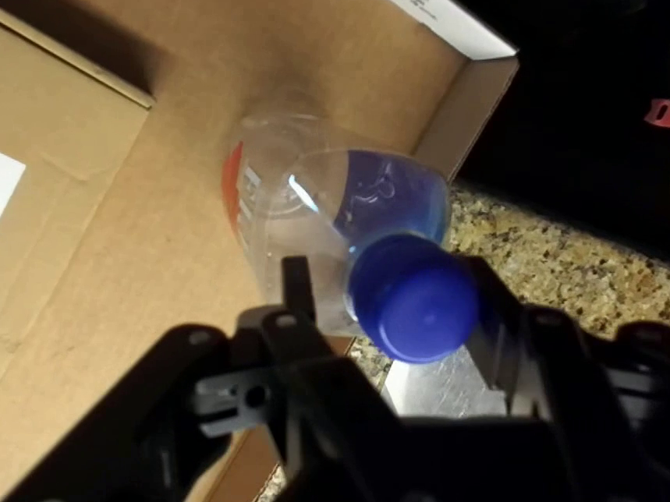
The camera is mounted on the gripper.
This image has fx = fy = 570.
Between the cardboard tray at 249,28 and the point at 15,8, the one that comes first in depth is the point at 15,8.
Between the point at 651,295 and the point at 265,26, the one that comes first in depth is the point at 265,26.
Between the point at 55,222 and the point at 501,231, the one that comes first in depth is the point at 55,222.
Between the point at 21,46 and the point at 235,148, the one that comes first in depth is the point at 21,46.
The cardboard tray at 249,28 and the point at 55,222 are 13.2 cm apart.
